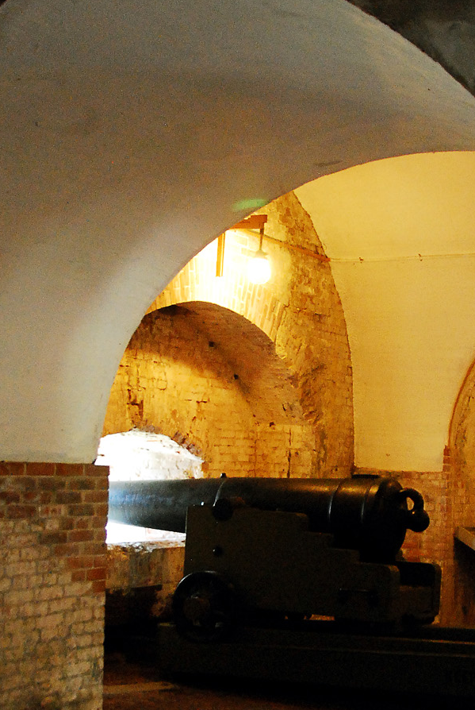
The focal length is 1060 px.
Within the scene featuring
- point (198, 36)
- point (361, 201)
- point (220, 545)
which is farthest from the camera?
point (361, 201)

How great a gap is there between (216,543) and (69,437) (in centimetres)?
222

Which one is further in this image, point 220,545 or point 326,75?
point 220,545

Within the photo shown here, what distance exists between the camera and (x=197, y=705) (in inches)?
280

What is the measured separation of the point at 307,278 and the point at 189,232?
15.7 ft

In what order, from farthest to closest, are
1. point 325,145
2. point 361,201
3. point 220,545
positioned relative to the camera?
point 361,201 → point 220,545 → point 325,145

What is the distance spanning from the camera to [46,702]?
565cm

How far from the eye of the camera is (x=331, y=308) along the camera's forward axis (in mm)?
10837

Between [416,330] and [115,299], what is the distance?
547 centimetres

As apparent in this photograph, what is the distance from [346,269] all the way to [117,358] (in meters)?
5.05

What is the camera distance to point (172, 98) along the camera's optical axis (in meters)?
4.72

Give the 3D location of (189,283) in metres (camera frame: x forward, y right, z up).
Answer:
(9.10, -0.40, 0.59)

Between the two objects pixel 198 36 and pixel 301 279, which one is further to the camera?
pixel 301 279

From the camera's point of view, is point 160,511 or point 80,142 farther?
point 160,511

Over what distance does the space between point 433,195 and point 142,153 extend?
16.7 feet

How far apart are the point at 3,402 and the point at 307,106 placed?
2114 millimetres

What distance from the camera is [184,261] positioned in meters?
5.92

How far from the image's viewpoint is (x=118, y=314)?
232 inches

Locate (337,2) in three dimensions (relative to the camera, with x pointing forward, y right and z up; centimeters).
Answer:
(354, 32, 112)

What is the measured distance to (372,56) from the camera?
4011 millimetres

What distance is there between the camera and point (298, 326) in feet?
34.0

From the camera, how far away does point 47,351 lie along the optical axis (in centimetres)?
559

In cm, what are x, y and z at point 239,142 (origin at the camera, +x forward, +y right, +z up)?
(514, 1, 99)
